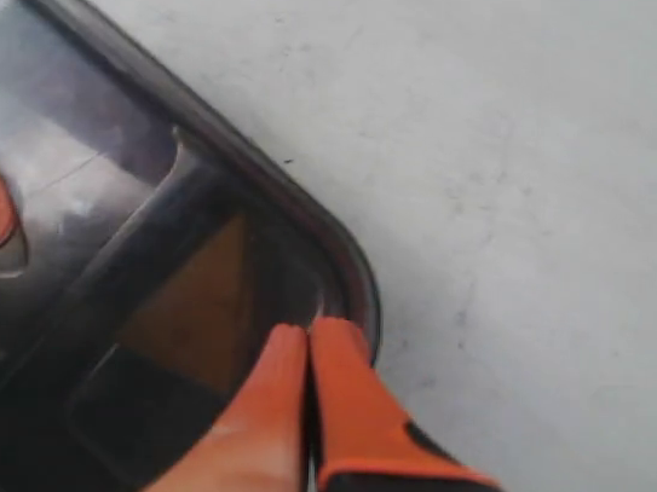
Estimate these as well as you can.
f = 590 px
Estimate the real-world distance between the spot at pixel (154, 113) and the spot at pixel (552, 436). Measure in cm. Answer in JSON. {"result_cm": 20.1}
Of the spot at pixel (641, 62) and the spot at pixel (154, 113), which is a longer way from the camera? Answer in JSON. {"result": "spot at pixel (641, 62)"}
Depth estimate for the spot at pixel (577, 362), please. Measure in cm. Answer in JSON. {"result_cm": 25.2}
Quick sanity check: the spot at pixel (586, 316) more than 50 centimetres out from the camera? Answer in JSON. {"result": false}
